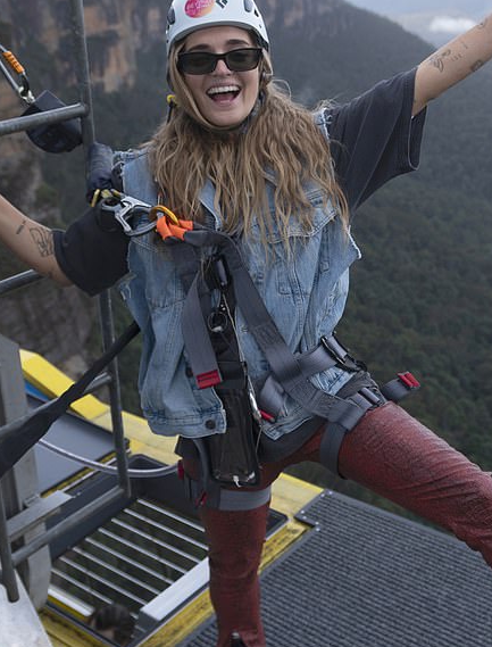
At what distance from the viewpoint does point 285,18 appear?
61392 mm

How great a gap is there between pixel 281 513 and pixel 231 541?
1.41 metres

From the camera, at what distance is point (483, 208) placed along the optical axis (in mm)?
42106

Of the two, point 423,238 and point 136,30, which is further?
point 136,30

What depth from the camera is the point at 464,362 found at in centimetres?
3378

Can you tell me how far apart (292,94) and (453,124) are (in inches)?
1619

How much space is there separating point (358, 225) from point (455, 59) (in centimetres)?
3839

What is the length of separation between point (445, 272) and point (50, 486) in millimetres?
36593

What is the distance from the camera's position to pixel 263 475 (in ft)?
7.00

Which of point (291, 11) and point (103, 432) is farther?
point (291, 11)

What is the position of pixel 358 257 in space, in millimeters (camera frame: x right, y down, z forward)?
(277, -162, 2004)

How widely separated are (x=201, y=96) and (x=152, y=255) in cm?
38

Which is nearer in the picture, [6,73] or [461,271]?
[6,73]

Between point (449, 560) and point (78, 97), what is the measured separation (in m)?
2.33

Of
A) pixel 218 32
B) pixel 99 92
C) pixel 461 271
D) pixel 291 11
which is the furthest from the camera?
pixel 291 11

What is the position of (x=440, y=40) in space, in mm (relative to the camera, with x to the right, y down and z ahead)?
(14004, -20382, 58762)

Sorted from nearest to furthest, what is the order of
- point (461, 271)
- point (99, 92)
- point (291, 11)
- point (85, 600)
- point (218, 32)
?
point (218, 32)
point (85, 600)
point (461, 271)
point (99, 92)
point (291, 11)

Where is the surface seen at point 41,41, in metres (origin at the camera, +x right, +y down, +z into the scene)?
(-10.47, -14.46, 42.73)

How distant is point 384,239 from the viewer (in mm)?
38599

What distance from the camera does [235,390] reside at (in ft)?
6.46

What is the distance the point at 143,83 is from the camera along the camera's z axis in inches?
1992

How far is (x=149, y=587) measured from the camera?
3485 millimetres

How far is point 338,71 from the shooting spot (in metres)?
54.0
